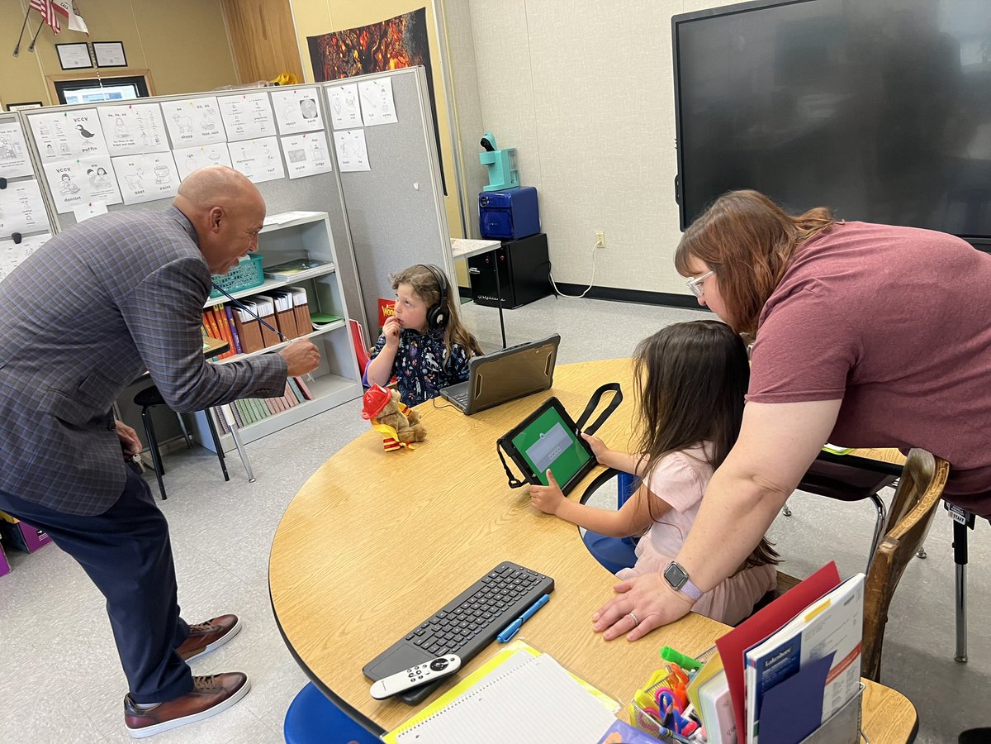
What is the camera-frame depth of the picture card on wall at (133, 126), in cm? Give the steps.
Edge pixels: (103, 132), (164, 126)
Real size parallel to the image plane ≈ 28.6 cm
Apparent size = √((164 - 103)² + (132 - 126)²) = 61 px
Focal length ≈ 710 px
Depth = focal length × real size / apparent size = 710 × 28.6 / 61 = 332.9 cm
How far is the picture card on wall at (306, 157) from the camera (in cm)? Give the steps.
Edge pixels: (284, 159), (329, 150)
Real size parallel to the image plane ≈ 25.0 cm
Apparent size = √((329 - 284)² + (159 - 150)²) = 46 px
Depth = focal length × real size / apparent size = 710 × 25.0 / 46 = 385.9 cm
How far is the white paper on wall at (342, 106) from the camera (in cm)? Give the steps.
Edge pixels: (341, 84), (348, 128)
Real size parallel to the image plane ≈ 24.6 cm
Apparent size = √((348 - 341)² + (128 - 84)²) = 45 px
Depth = focal length × real size / apparent size = 710 × 24.6 / 45 = 388.1 cm
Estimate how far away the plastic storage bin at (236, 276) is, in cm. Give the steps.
Edge pixels: (209, 298), (262, 255)
Real size parallel to the image plane ≈ 33.7 cm
Apparent size = √((262 - 209)² + (298 - 255)²) = 68 px
Depth = focal length × real size / apparent size = 710 × 33.7 / 68 = 351.9 cm
